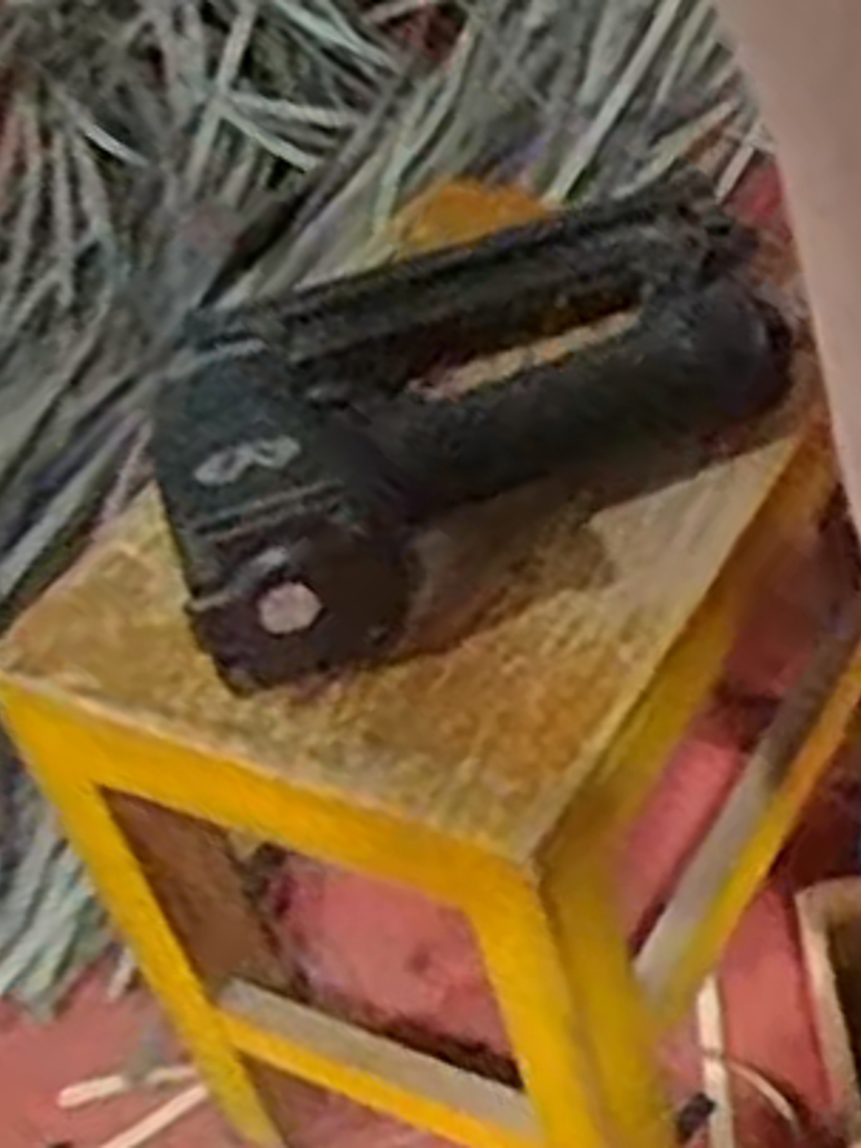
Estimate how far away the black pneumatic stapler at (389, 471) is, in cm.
63.5
